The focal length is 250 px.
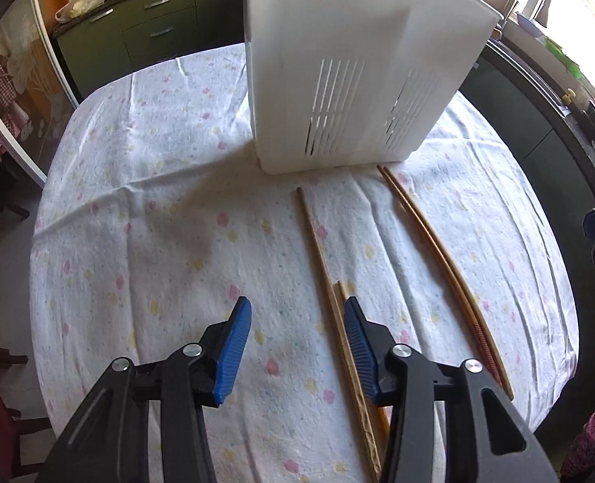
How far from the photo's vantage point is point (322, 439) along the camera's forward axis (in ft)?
0.374

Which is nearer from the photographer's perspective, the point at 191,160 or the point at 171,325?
the point at 171,325

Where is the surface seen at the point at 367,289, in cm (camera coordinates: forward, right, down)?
(15.3, 4.5, 3.1)

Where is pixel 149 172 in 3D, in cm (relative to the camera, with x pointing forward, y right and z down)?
(17.1, -12.1, -5.6)

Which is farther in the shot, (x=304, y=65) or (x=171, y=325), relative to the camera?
(x=171, y=325)

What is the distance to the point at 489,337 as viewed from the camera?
14.0 cm

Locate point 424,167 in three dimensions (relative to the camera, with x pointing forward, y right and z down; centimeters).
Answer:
(19.8, 11.5, -6.7)

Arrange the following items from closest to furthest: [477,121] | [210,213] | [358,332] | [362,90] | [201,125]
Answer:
[358,332] → [362,90] → [210,213] → [201,125] → [477,121]

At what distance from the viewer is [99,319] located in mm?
125

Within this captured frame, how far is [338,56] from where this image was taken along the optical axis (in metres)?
0.093

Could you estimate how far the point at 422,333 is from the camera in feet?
0.472

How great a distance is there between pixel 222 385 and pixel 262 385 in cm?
7.1

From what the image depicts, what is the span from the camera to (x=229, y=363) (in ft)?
0.248

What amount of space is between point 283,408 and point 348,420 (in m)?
0.040

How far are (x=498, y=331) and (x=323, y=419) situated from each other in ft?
0.521

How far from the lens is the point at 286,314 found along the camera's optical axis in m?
0.142

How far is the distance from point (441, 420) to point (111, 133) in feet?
1.269

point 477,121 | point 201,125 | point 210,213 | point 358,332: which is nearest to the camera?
point 358,332

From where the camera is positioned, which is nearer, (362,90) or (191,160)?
(362,90)

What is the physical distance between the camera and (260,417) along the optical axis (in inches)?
4.59

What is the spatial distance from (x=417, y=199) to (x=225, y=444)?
0.734 ft

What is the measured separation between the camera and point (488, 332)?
0.141m

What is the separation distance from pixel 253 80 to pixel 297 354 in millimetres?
150
